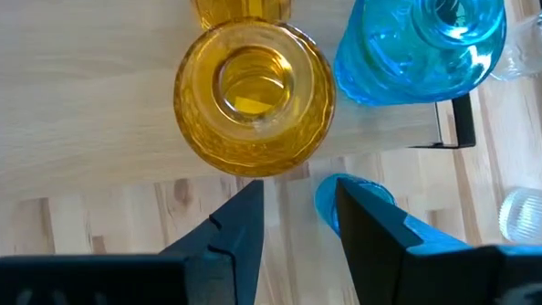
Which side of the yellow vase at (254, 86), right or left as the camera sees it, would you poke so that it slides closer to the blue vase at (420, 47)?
left

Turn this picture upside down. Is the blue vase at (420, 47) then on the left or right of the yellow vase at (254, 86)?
left

